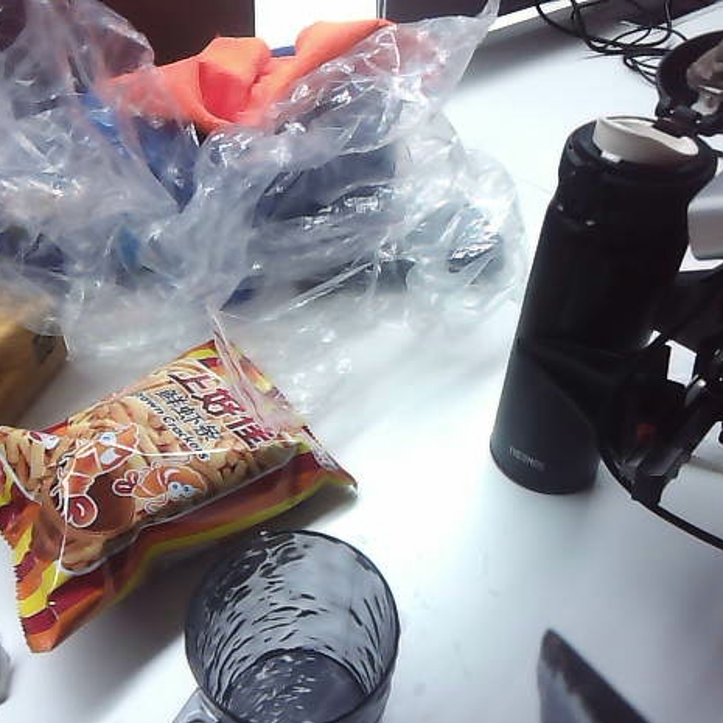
[request] Distance, please: fingertips to the cup. Use centimeters. Tell me briefly.
[reply] Measured at the fingertips, my distance to the cup is 23.8cm.
[request] Relative to the gripper, is the thermos on the left? (yes/no)
[reply] No.
[request] If the end effector travels 10cm straight along where it's pointed, does it stop short of the thermos? (yes/no)
[reply] Yes.
